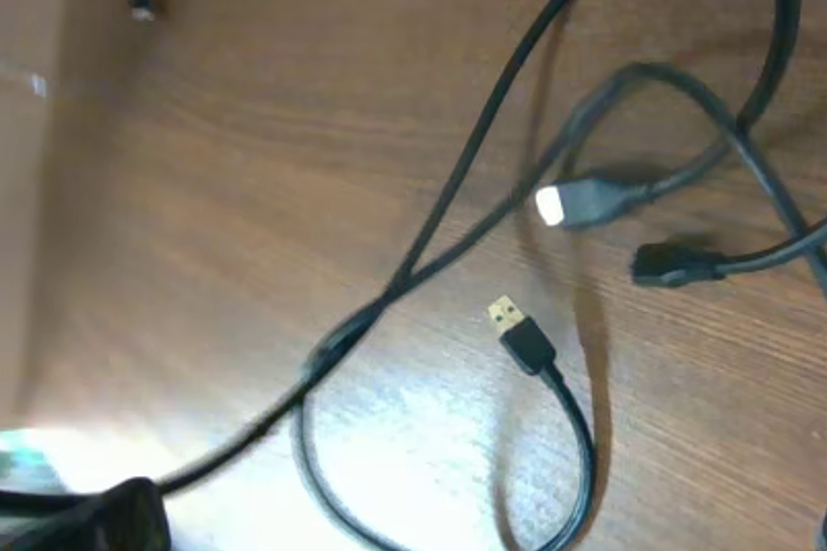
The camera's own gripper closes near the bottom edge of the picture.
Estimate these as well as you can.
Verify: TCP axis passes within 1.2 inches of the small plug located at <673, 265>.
nope

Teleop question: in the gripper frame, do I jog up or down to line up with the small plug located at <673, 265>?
down

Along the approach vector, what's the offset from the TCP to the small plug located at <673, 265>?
approx. 6.0 inches

